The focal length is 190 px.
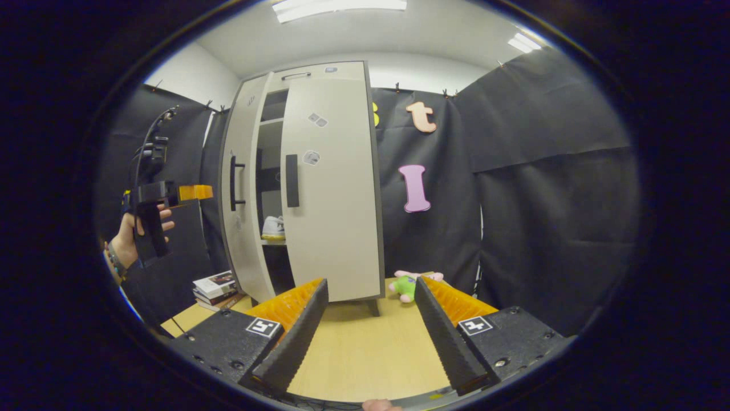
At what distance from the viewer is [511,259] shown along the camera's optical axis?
2.662 feet

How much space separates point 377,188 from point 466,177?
2.823 feet

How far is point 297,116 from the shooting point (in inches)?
16.99

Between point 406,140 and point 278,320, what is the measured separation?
118.9 centimetres

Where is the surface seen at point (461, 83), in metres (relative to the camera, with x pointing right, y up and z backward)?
(0.874, 1.310, -1.104)

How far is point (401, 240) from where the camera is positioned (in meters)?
1.080

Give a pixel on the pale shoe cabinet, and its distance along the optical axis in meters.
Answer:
(348, 240), 0.484 meters

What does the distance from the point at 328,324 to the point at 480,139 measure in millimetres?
1355

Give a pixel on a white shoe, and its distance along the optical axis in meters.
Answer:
(274, 228), 0.471 meters

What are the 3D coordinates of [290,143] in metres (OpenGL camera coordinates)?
(-0.201, 0.199, -0.428)

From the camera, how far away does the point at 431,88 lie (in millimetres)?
1105

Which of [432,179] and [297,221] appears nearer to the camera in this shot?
[297,221]

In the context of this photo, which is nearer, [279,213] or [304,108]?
[304,108]

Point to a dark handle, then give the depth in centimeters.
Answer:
(292, 180), 41.8 centimeters

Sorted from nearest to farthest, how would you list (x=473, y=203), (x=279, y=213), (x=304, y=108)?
(x=304, y=108) → (x=279, y=213) → (x=473, y=203)

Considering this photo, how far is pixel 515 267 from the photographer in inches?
30.57

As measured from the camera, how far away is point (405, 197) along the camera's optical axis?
3.529ft

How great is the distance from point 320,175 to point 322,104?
10.04 inches

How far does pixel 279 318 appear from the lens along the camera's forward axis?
81 millimetres

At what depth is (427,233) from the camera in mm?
1084
